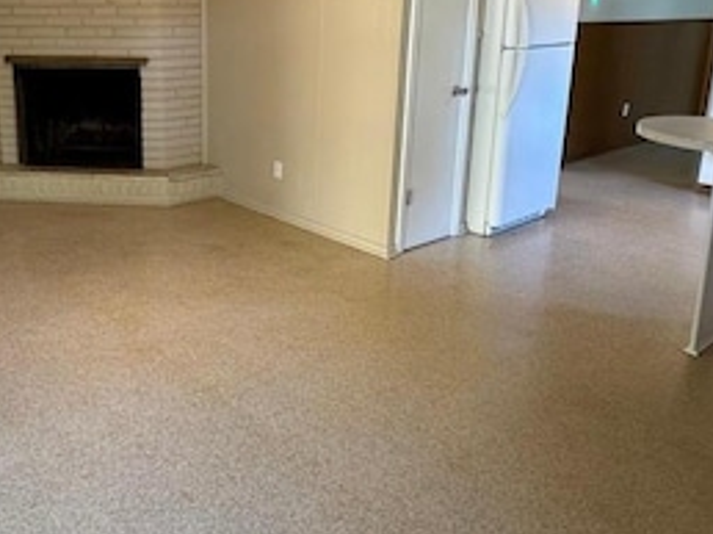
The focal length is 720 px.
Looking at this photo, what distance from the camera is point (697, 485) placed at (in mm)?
2494

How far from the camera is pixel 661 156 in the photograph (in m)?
7.22

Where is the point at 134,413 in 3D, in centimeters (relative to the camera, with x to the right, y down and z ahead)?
(-81, 50, 252)

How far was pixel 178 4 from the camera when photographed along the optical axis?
4.65 m

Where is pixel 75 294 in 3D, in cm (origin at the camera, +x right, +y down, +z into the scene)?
(-139, 12, 338)

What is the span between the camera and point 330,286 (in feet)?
12.2

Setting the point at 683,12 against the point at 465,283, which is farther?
the point at 683,12

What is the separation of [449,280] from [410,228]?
50 centimetres

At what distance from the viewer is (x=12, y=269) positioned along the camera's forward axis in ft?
11.8

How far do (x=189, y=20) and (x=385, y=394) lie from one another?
10.4 ft

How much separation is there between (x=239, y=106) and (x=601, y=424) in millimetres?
3071

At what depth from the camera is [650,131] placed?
324cm

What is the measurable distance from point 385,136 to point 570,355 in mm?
1486

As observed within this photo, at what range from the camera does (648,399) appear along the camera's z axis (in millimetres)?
2949

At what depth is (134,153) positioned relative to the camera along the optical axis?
4974mm

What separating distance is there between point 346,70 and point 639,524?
2671 mm

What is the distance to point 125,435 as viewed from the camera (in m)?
2.39

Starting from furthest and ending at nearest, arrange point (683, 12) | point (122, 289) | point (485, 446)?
point (683, 12)
point (122, 289)
point (485, 446)

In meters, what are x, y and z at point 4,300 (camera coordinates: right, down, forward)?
(-1.70, 0.15, 3.25)

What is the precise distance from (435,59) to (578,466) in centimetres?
233

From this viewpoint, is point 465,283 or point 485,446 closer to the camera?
point 485,446

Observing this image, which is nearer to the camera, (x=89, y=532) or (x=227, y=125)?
(x=89, y=532)

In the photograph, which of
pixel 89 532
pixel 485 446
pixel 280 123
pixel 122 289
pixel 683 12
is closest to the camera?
pixel 89 532
